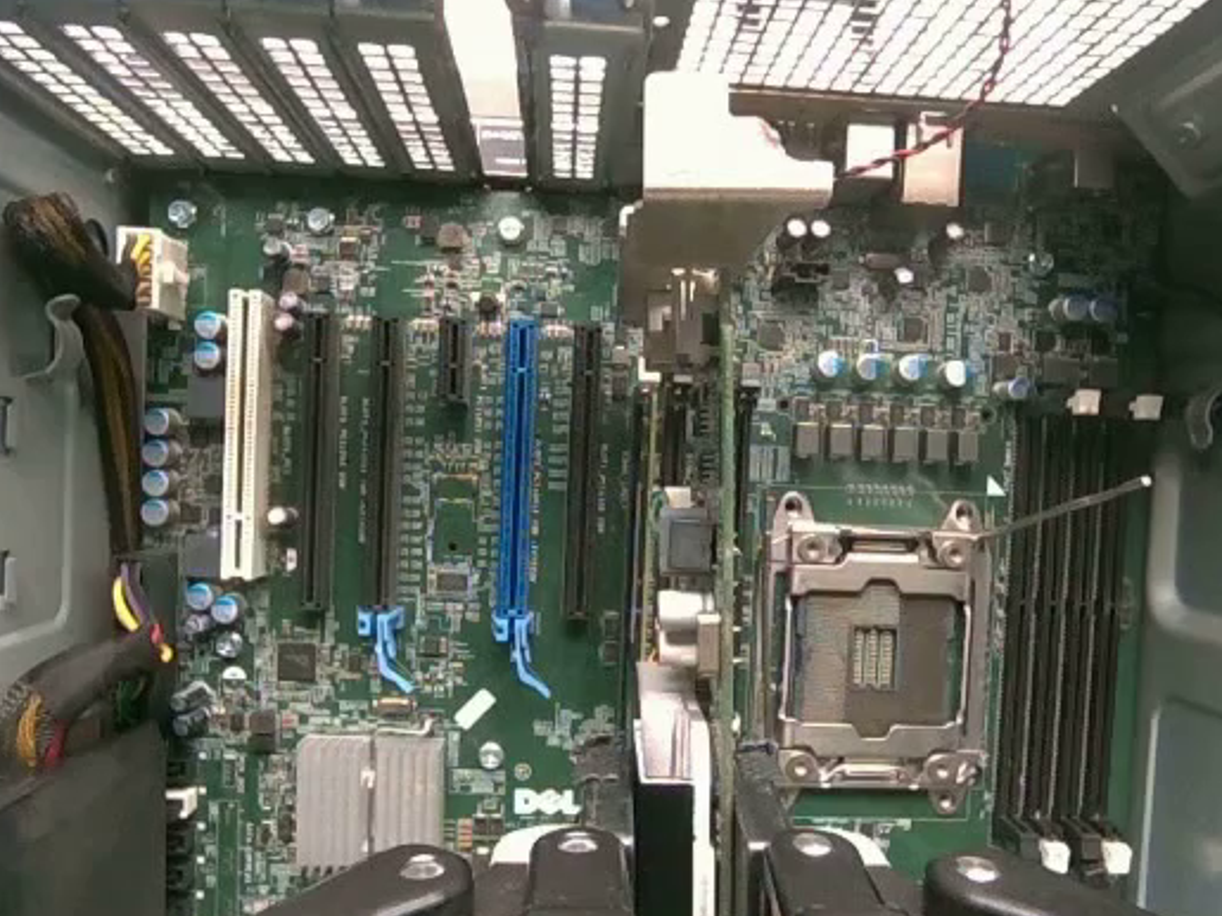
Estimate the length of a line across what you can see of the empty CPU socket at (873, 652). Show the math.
Actual size ≈ 8.3 cm
Edge pixels: (868, 785), (879, 527)
Size in the image = sqrt((879 - 868)^2 + (785 - 527)^2) = 258 px
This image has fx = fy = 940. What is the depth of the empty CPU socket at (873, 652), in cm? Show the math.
Distance = focal length * actual size / size in the image = 940 * 8.3 / 258 = 30.2 cm
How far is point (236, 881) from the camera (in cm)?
29.0
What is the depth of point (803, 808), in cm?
30.0
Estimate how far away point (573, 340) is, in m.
0.292
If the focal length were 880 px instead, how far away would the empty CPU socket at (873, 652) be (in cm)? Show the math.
Distance = focal length * actual size / size in the image = 880 * 8.3 / 258 = 28.3 cm
